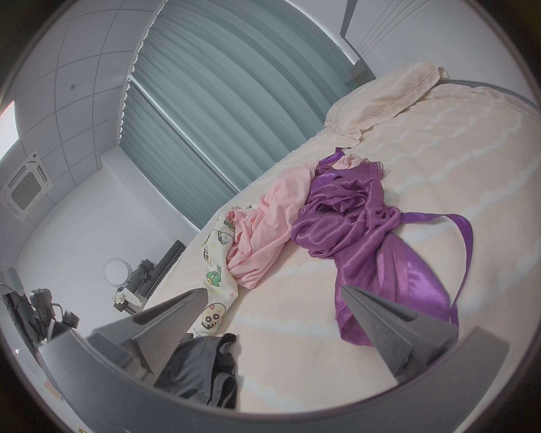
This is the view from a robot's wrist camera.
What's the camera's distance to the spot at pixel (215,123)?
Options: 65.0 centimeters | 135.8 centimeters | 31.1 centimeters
135.8 centimeters

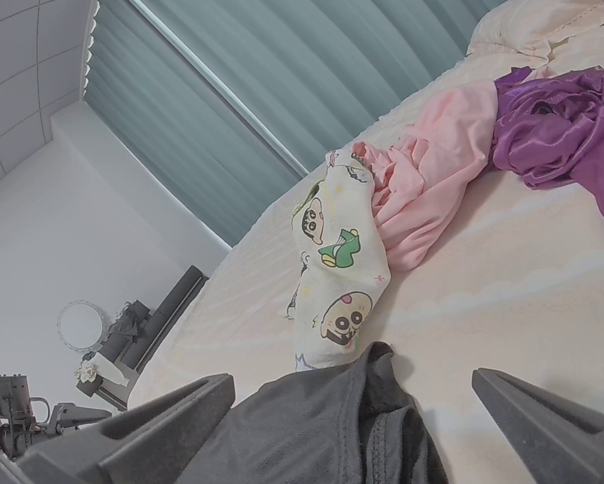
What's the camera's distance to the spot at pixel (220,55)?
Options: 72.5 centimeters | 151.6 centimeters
151.6 centimeters

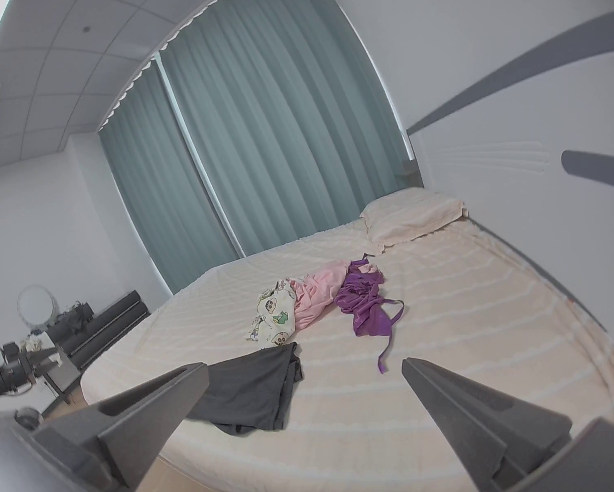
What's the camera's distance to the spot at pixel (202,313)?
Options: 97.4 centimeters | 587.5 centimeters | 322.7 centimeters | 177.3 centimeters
97.4 centimeters

